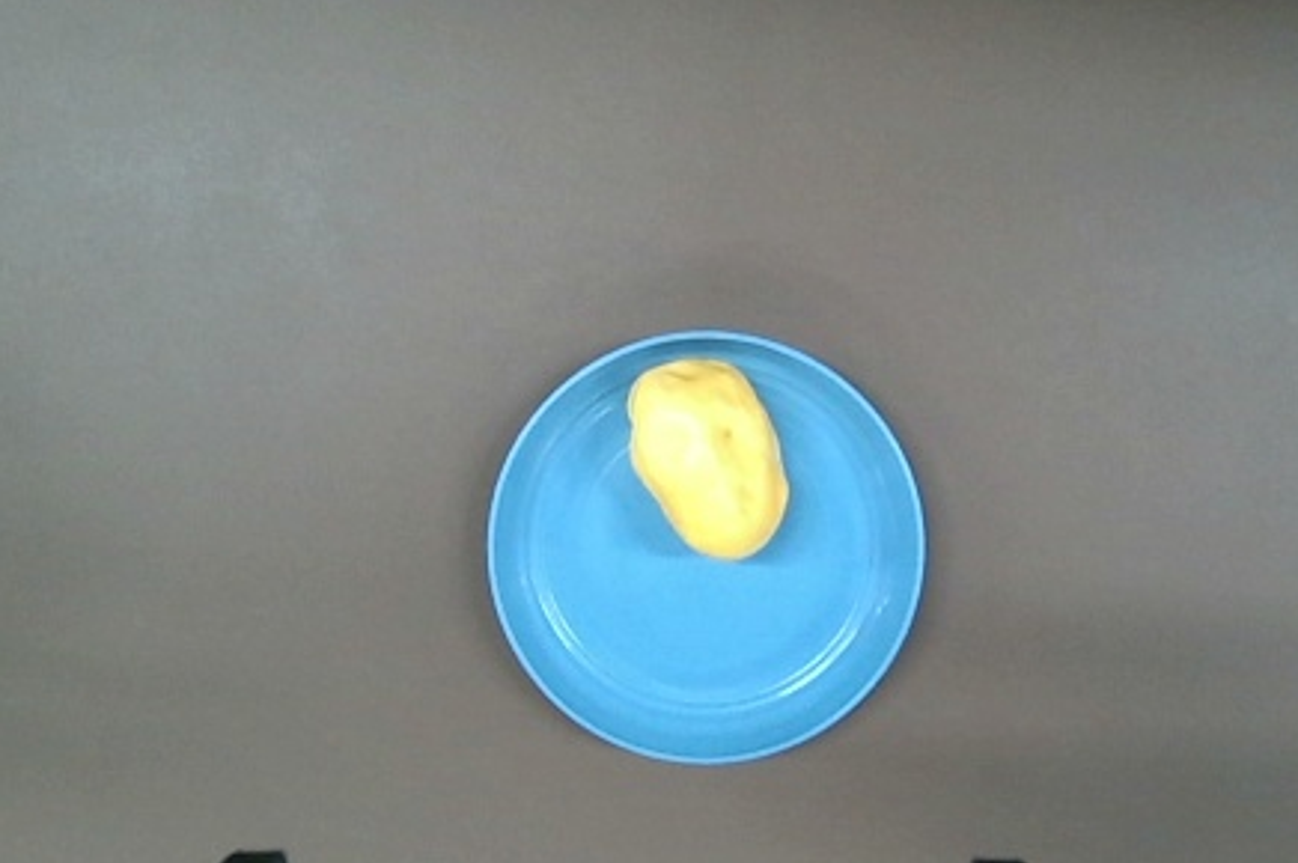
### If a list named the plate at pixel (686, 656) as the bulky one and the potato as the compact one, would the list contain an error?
No.

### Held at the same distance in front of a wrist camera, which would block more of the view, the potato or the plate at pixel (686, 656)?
The plate.

